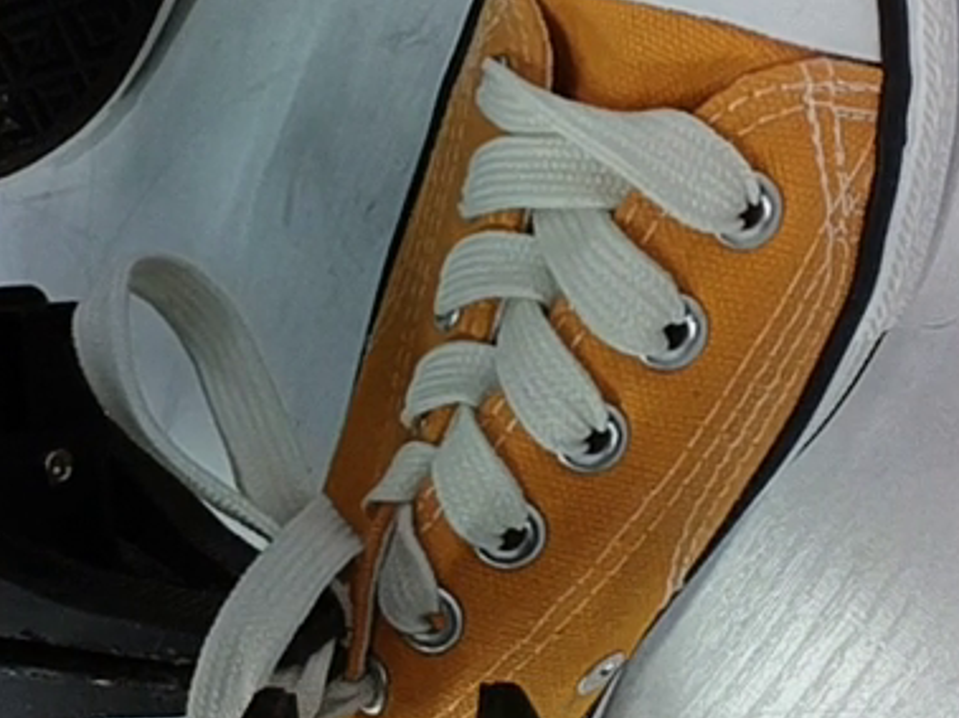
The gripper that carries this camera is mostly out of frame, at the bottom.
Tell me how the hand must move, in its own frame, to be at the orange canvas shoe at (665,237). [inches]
right by 1.2 inches, up by 1.8 inches, forward by 1.2 inches

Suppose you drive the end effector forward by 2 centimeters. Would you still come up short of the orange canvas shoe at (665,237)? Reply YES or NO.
YES

